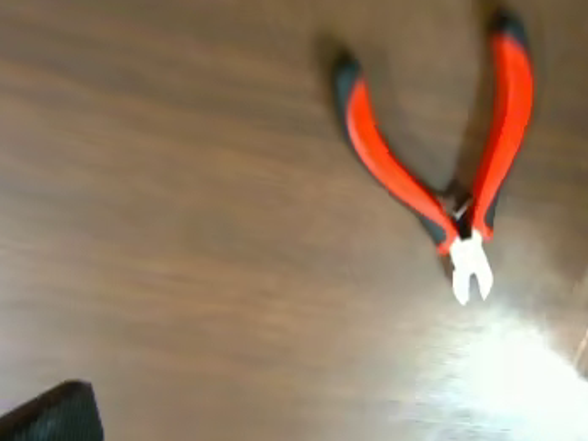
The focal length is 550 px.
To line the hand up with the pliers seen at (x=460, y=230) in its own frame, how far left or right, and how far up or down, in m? 0.038m right / 0.027m down.
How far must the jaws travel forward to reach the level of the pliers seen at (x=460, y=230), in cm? 11.8cm.
